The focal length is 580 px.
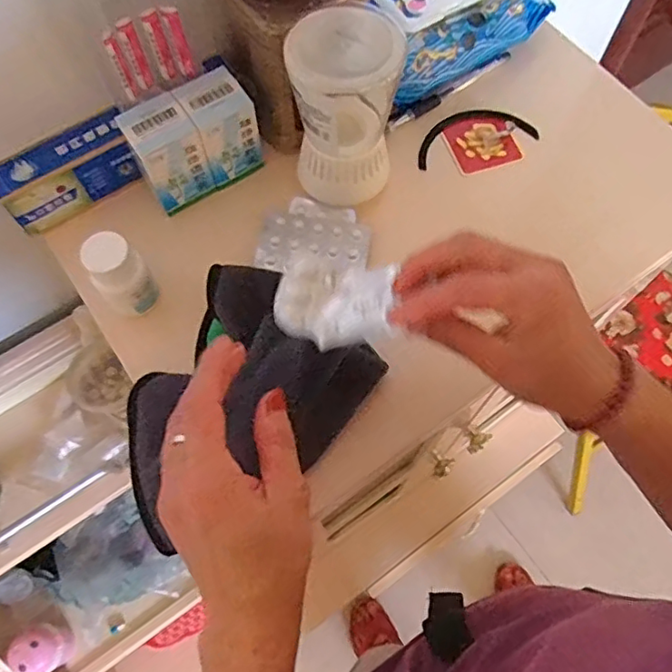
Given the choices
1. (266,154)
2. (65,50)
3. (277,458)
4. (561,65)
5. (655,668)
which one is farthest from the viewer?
(561,65)

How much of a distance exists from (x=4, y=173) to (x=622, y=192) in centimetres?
53.2

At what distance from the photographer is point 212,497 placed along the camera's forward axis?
0.257 metres

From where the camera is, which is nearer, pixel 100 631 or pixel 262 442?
pixel 262 442

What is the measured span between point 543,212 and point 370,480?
0.426m

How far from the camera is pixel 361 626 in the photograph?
1.152m

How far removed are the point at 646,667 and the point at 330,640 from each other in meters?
1.062

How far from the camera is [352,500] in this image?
0.809m

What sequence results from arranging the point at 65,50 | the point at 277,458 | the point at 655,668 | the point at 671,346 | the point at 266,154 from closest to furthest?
the point at 655,668 < the point at 277,458 < the point at 65,50 < the point at 266,154 < the point at 671,346

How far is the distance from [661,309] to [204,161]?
0.953 m

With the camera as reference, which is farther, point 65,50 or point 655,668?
point 65,50

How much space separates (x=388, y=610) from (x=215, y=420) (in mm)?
1061

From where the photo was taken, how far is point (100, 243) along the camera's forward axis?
1.254 feet

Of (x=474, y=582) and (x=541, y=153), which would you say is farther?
(x=474, y=582)

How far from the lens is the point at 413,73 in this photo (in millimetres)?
476

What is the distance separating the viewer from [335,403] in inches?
15.09

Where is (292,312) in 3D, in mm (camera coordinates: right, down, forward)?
(-23, -13, 316)

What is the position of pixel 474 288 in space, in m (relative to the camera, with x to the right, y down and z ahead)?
(0.068, -0.024, 0.289)

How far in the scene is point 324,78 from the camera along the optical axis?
36.3 cm

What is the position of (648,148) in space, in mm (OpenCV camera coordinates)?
(282, -169, 526)

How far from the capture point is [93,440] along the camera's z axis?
2.003 ft

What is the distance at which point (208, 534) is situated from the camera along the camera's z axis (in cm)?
25.7

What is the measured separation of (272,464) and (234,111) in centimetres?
26.4
